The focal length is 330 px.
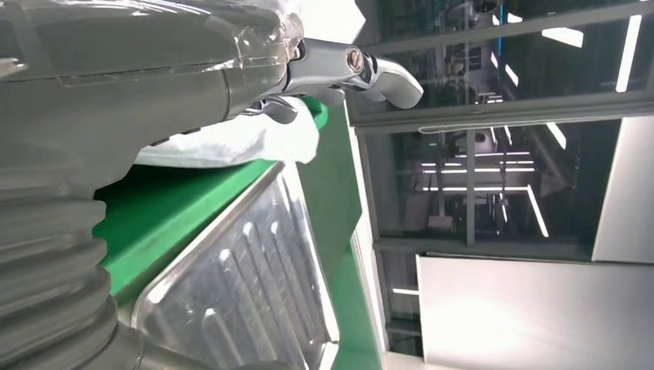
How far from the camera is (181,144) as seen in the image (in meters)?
0.203

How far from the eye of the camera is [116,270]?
15.6cm
